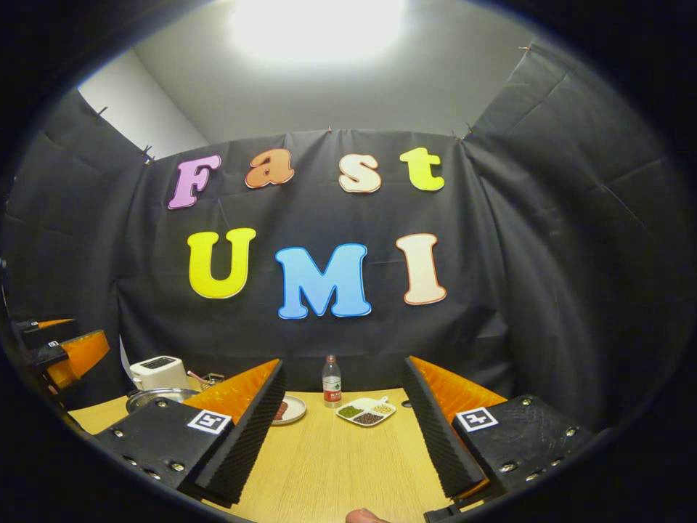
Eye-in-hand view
For this image, determine the depth of the spot at [391, 286].
The spot at [391, 286] sits about 860 millimeters away.
What's the z-distance of the white toaster near [159, 372] from the camera?
Roughly 466 millimeters from the viewpoint.
Roughly how far is the spot at [391, 286] from the white toaster near [159, 372] in the actual scene?
Around 901 millimeters, point to point.
